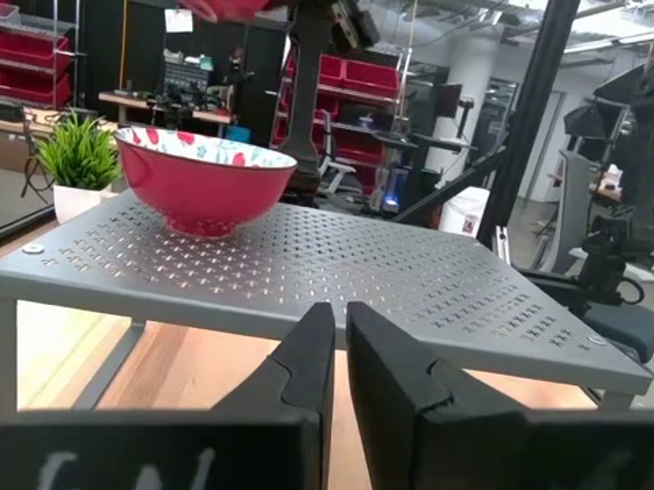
From where the picture was taken, the surface at (225, 117) is about 11.3 feet away.
In this photo, of the surface at (473, 400) and the surface at (175, 66), the more distant one is the surface at (175, 66).
From the look of it, the surface at (76, 64) is 11.3 feet from the camera.
The range from the camera to the surface at (228, 125) is 11.5 feet.
From the lens, the surface at (41, 267) is about 0.6 feet away.
The camera sees the surface at (211, 380) at a depth of 1.3 feet.
